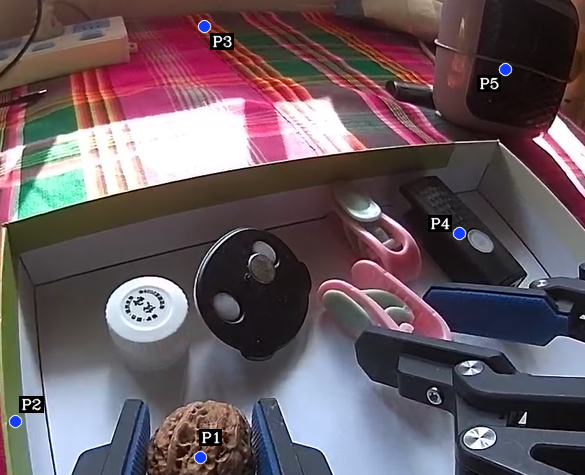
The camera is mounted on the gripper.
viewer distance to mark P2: 0.086 m
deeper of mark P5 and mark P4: mark P5
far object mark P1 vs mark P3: mark P3
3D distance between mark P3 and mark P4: 0.361 m
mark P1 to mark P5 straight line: 0.301 m
